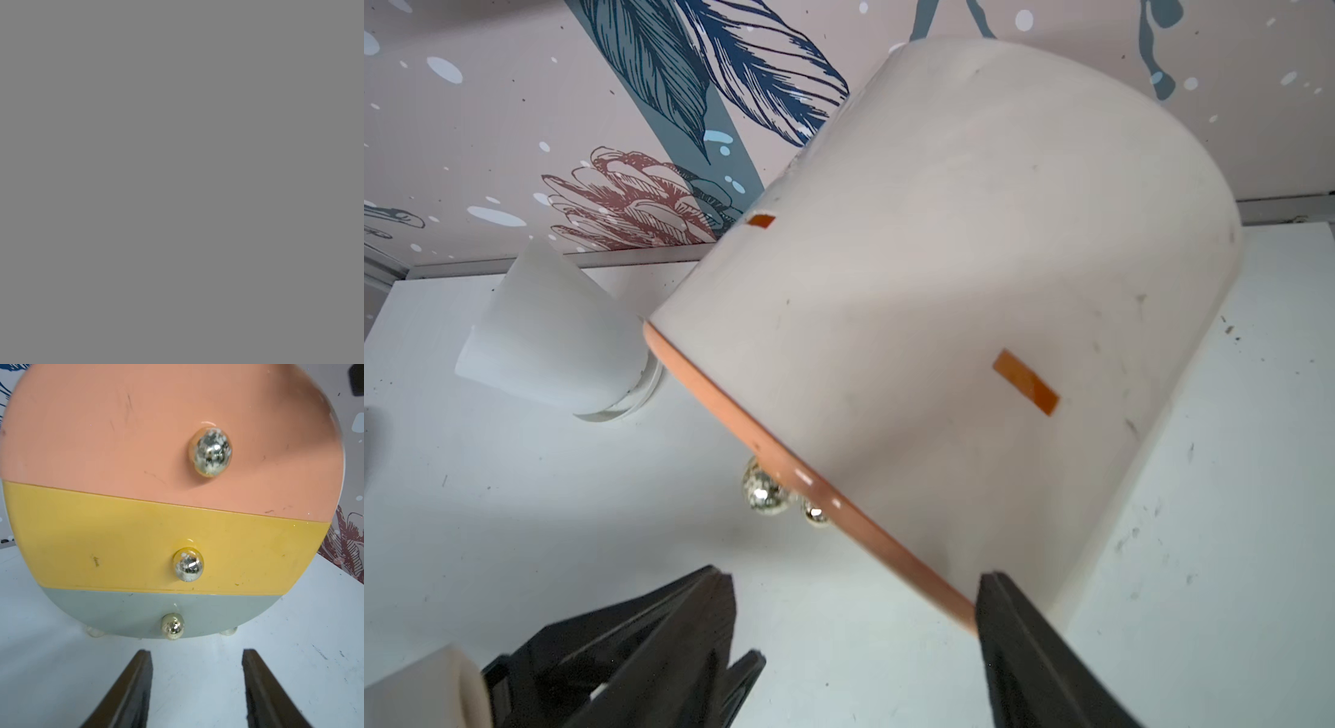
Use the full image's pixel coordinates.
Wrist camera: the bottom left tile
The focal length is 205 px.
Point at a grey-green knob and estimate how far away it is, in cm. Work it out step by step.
Location: (173, 626)
Edges: (161, 626), (184, 626)
Apparent size = 184 − 161 = 23 px
Physical size ≈ 2.0 cm
Depth = focal length × physical size / apparent size = 205 × 2.0 / 23 = 17.8 cm
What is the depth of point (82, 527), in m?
0.120
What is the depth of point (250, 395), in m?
0.099
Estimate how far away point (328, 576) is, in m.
0.403
